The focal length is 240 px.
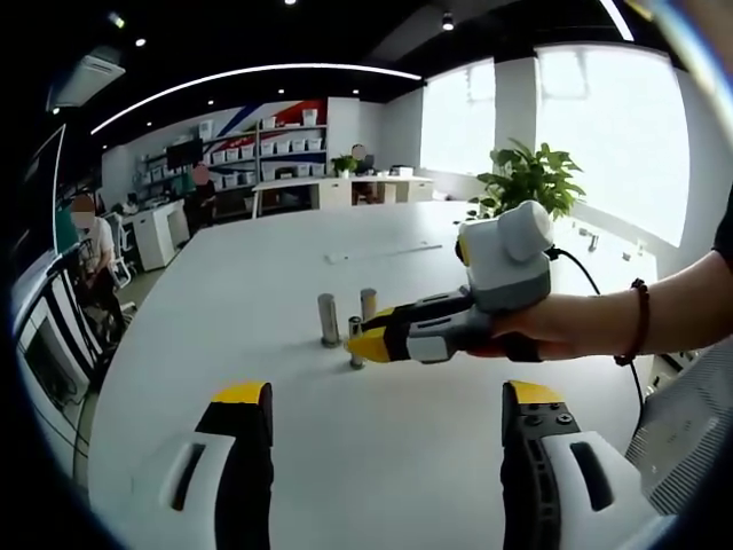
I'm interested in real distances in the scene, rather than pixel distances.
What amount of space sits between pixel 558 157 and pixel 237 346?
0.980 meters

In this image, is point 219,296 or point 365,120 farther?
point 365,120

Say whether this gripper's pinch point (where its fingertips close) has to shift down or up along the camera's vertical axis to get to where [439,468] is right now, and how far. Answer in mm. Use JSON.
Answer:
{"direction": "down", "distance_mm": 95}

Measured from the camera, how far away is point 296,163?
4.415m

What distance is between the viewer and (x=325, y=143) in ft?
14.790

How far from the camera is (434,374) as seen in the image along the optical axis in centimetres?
24.6

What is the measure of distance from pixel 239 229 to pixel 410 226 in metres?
0.611

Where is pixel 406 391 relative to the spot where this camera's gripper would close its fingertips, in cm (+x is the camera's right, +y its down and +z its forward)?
(2.1, 5.4, 11.0)

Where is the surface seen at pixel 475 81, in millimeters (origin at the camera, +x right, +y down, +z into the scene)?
(1410, -2946, 2518)

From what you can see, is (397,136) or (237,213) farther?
(397,136)

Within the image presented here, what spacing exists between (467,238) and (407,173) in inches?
151.04

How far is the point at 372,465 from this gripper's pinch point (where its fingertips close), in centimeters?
9.9

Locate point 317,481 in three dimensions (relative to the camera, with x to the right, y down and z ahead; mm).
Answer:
(-49, 158, 135)

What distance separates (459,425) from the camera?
0.611 ft

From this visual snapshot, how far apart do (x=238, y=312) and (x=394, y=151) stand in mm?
5324

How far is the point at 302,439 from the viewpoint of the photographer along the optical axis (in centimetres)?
17.0

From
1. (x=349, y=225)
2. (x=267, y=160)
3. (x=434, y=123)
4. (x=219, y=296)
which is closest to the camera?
(x=219, y=296)

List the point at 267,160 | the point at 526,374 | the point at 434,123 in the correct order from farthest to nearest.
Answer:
the point at 267,160 → the point at 434,123 → the point at 526,374

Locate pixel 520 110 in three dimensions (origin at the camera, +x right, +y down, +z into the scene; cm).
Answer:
(162.6, -197.2, 197.2)

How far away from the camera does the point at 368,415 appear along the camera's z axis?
200 millimetres

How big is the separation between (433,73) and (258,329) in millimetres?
4822

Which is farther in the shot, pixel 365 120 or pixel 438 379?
pixel 365 120

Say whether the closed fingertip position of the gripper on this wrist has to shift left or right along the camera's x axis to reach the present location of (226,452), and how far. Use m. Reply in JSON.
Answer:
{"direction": "left", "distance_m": 0.051}

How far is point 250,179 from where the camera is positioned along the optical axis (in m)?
4.111

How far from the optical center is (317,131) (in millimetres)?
4353

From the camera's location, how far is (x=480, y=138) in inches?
111.45

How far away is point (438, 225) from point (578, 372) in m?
0.673
